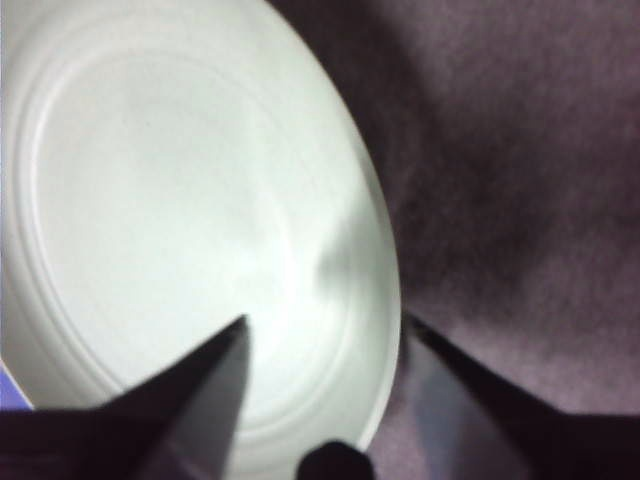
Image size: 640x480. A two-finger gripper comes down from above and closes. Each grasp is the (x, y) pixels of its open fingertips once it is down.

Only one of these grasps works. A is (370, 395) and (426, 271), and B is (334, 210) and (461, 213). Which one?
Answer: B

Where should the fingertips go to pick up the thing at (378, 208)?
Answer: [[338, 283], [454, 295]]

